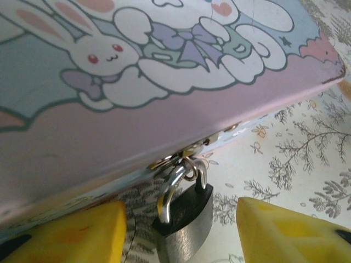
- the silver padlock located at (184, 221) side-to-side offset from the jaws: Right 0.1cm
- L/R offset from the jaws to the pastel cartoon-rabbit tin located at (165, 109): Left 0.5cm
- the pastel cartoon-rabbit tin located at (165, 109) vertical displacement from TCP boresight, wrist camera: Up 5.3cm
